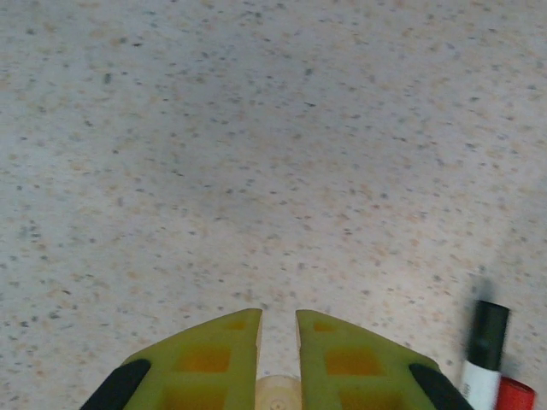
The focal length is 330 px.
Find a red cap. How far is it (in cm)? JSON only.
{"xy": [515, 396], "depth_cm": 16.3}
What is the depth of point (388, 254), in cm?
16.9
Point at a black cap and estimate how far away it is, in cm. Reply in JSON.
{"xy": [485, 349], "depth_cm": 16.2}
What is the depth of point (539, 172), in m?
0.183
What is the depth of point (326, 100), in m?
0.167
